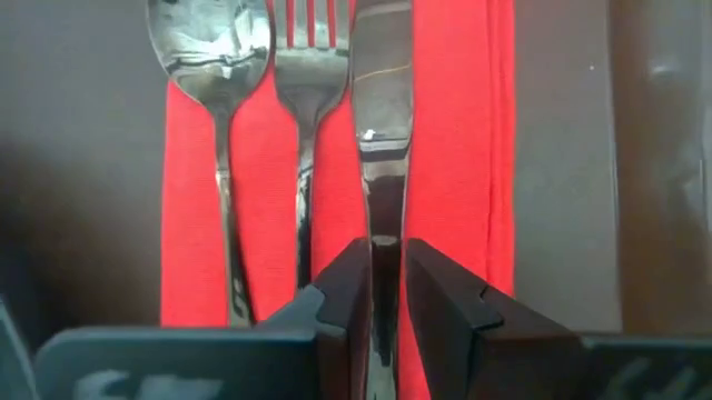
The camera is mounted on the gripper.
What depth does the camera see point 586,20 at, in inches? about 4.5 inches
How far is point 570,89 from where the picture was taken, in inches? about 4.5 inches
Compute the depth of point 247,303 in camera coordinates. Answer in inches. about 4.6 inches
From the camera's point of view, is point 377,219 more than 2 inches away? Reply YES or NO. YES
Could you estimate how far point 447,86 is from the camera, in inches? about 4.5 inches
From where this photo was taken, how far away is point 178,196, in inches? about 4.7 inches
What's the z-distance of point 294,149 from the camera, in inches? about 4.6 inches
